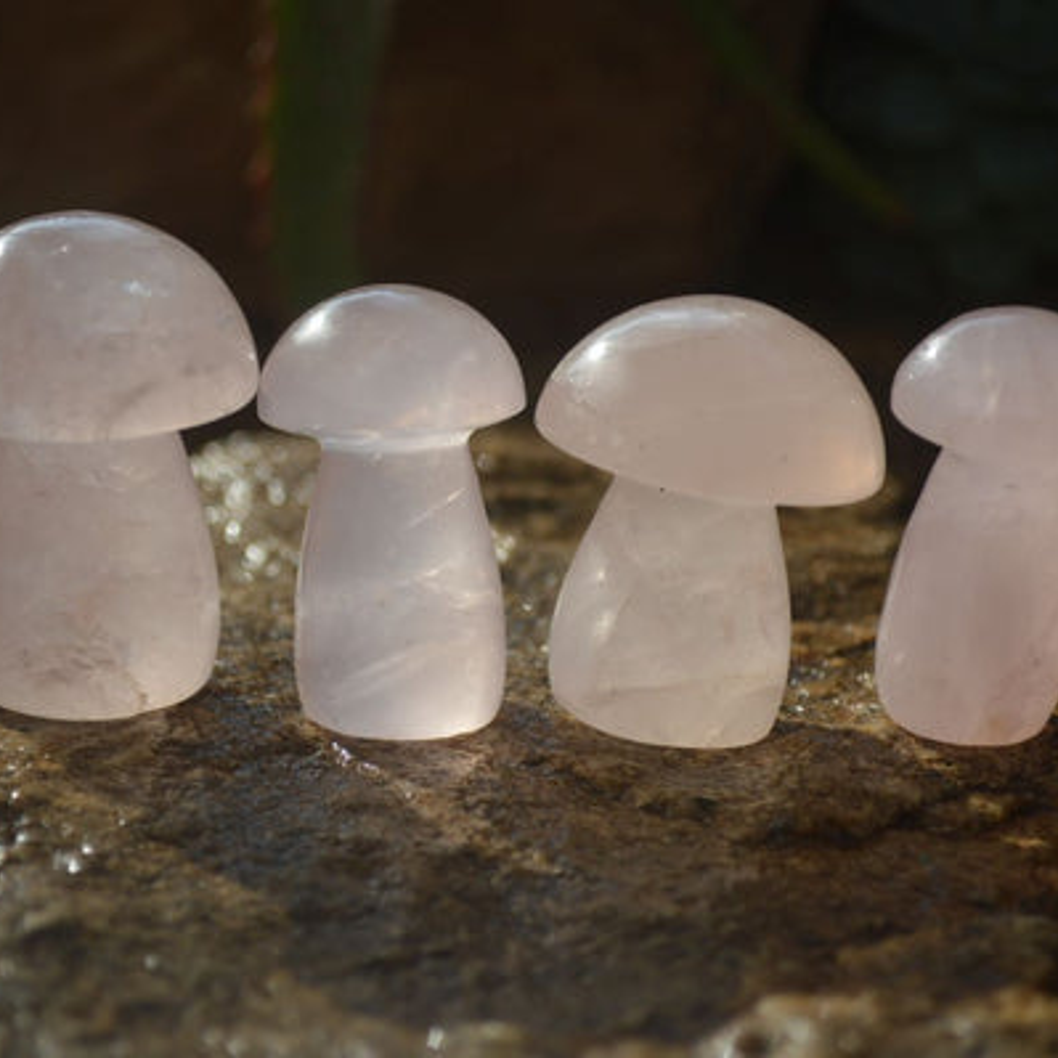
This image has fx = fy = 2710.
Please report the distance between the lens and the mushroom cap at column 80, row 335. Reply in plain English.
Answer: Relative to the camera, the mushroom cap at column 80, row 335 sits at a depth of 11.2 inches.
camera to the mushroom stem at column 399, row 592 distance pls
Reply in plain English.
Answer: From the viewpoint of this photo, the mushroom stem at column 399, row 592 is 11.8 inches away.
Is the camera more than 6.7 inches away from the small quartz mushroom at column 86, row 457? Answer yes or no.
Answer: Yes.
